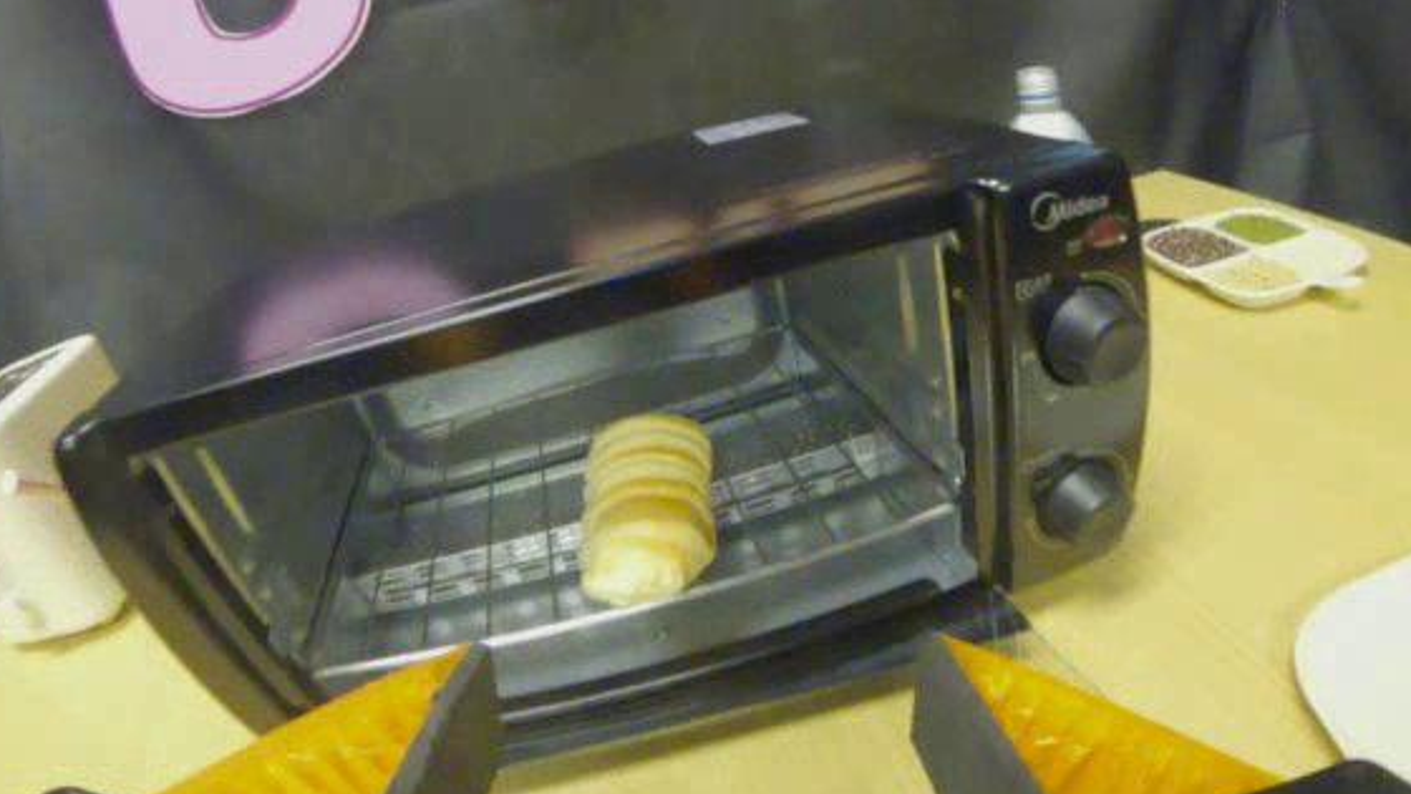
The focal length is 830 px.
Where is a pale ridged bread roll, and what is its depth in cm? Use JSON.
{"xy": [651, 543], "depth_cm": 24.3}
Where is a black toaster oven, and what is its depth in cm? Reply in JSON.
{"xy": [830, 258], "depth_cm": 20.5}
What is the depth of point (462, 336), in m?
0.188
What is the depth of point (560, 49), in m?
0.643
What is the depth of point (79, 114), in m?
0.590
